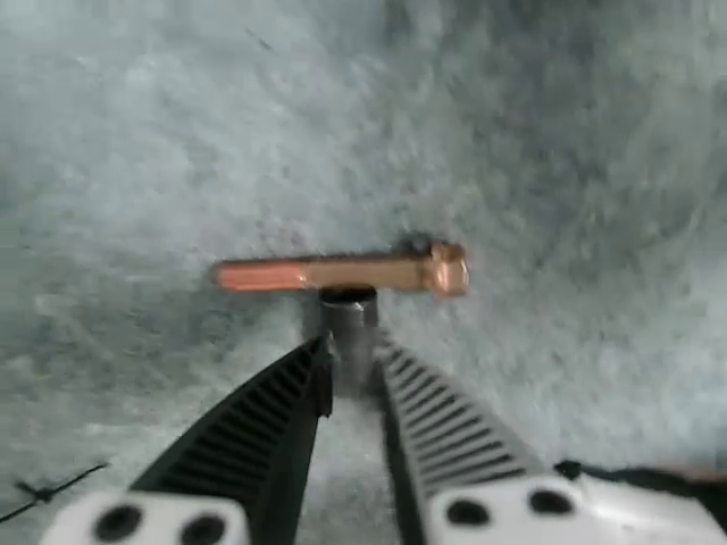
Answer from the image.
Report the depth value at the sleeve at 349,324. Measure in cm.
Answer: Estimated at 13.6 centimetres.
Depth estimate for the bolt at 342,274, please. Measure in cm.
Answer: It's roughly 15.3 centimetres from the lens.
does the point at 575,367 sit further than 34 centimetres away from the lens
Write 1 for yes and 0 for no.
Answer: 0
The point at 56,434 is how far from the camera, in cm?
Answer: 19.0 centimetres.
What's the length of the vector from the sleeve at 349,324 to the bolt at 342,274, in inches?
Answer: Straight line: 0.9 inches.
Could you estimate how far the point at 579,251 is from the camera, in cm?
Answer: Estimated at 15.5 centimetres.
